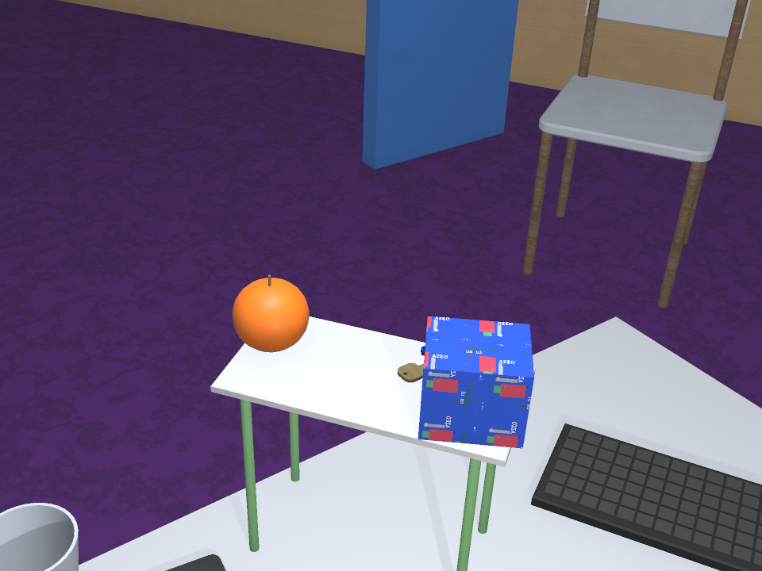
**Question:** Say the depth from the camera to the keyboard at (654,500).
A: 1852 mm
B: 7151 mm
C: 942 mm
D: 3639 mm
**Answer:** C

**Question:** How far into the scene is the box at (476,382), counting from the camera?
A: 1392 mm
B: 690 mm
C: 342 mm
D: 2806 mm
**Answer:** B

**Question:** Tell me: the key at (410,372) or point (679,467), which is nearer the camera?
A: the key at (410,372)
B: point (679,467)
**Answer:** A

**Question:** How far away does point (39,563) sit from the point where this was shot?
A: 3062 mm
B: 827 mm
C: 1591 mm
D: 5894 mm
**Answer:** B

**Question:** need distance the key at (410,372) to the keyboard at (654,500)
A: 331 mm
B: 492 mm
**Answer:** A

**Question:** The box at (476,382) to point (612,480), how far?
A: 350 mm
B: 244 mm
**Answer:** A

